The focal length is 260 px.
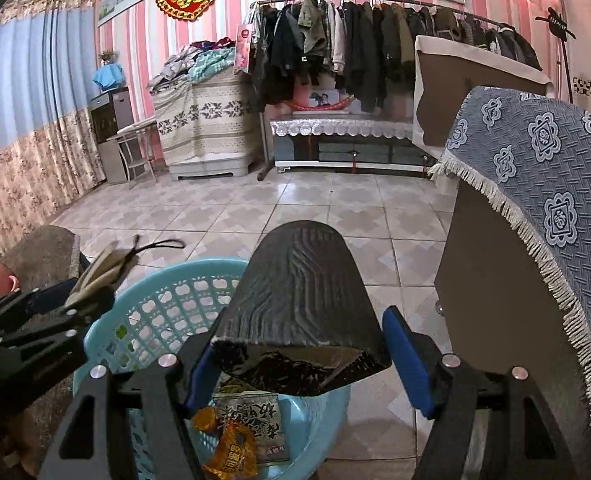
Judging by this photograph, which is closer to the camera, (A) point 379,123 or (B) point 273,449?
(B) point 273,449

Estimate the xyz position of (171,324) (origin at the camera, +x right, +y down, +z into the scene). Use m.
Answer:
(-0.152, 0.102, 0.277)

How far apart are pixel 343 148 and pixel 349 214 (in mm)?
647

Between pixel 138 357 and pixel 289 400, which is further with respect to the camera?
pixel 289 400

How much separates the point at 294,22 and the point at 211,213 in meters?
1.317

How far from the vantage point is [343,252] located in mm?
126

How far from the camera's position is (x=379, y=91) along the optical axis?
1.351 metres

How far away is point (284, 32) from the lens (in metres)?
1.234

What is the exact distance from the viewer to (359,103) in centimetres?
178.1

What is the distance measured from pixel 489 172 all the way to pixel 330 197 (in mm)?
1134

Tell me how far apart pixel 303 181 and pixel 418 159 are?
862 millimetres

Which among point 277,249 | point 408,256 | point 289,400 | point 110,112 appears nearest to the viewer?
point 277,249

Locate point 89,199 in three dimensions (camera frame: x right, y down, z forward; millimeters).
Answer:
(-2152, -418, 2028)

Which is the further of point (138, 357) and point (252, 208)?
point (252, 208)

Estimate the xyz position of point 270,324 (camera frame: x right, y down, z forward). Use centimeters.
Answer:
(-0.9, 3.0, 8.7)

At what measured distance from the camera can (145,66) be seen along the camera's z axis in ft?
5.993

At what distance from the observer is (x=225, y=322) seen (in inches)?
3.54

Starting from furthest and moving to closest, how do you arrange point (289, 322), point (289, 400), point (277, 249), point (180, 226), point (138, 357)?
point (180, 226)
point (289, 400)
point (138, 357)
point (277, 249)
point (289, 322)

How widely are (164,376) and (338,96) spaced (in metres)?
2.146

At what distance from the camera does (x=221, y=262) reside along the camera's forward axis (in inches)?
10.63

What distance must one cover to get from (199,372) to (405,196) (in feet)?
5.274

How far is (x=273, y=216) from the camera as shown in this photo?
1.367 m

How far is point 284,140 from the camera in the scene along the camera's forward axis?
70.31 inches
